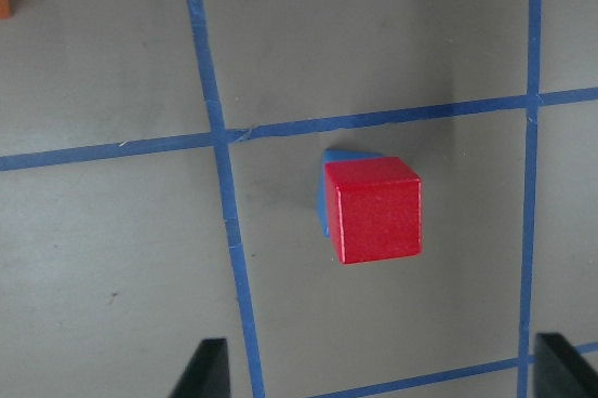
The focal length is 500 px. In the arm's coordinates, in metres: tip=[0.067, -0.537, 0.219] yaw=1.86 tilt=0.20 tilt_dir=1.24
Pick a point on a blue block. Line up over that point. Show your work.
Blue block: pixel (332, 155)
Where the gripper would land: (308, 178)
Gap right in the image ≈ 0.017 m
Gap up in the image ≈ 0.019 m
Image right, in the arm's axes = (cos(yaw), sin(yaw)) = (cos(1.86), sin(1.86)) = (-0.285, 0.958)
Image up, in the arm's axes = (-sin(yaw), cos(yaw)) = (-0.958, -0.285)
Move = gap right * image right + gap up * image up = 0.017 * (-0.285, 0.958) + 0.019 * (-0.958, -0.285) = (-0.023, 0.011) m
New position = tip + move = (0.067, -0.537) + (-0.023, 0.011) = (0.044, -0.526) m
Distance to move = sqrt((-0.023)^2 + 0.011^2) = 0.025 m
Already lined up (within 0.02 m)? 0.025 >= 0.02, so no
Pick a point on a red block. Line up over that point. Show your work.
Red block: pixel (373, 193)
Where the gripper would land: (308, 178)
Gap right in the image ≈ 0.026 m
Gap up in the image ≈ 0.015 m (measured in the arm's xy plane; from this camera angle, the point appears below the landing spot)
Image right, in the arm's axes = (cos(yaw), sin(yaw)) = (cos(1.86), sin(1.86)) = (-0.285, 0.958)
Image up, in the arm's axes = (-sin(yaw), cos(yaw)) = (-0.958, -0.285)
Move = gap right * image right + gap up * image up = 0.026 * (-0.285, 0.958) + 0.015 * (-0.958, -0.285) = (-0.022, 0.021) m
New position = tip + move = (0.067, -0.537) + (-0.022, 0.021) = (0.045, -0.516) m
Distance to move = sqrt((-0.022)^2 + 0.021^2) = 0.030 m
Already lined up (within 0.02 m)? 0.030 >= 0.02, so no
